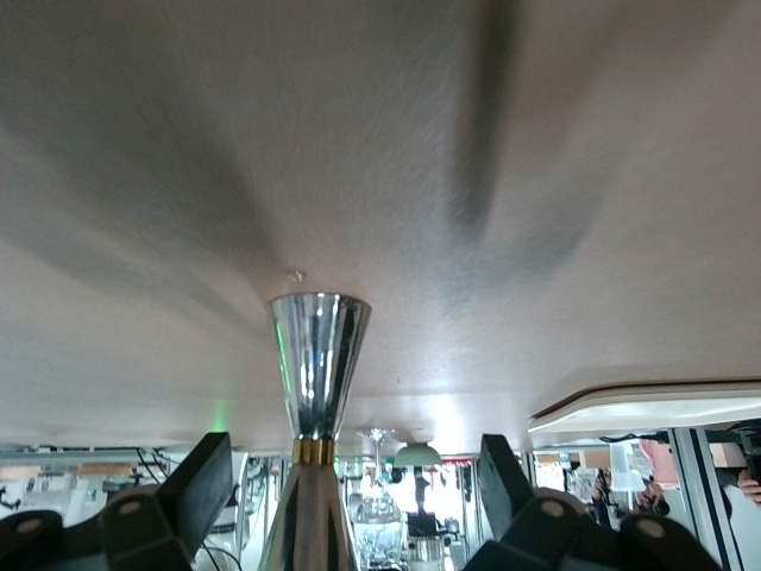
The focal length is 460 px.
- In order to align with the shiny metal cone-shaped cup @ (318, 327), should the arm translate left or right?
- Left.
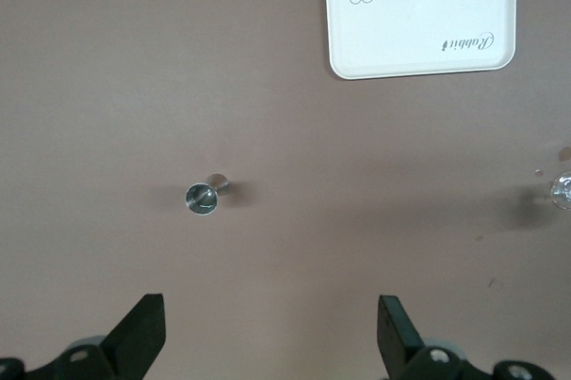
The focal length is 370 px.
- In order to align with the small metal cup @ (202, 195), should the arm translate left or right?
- Left.
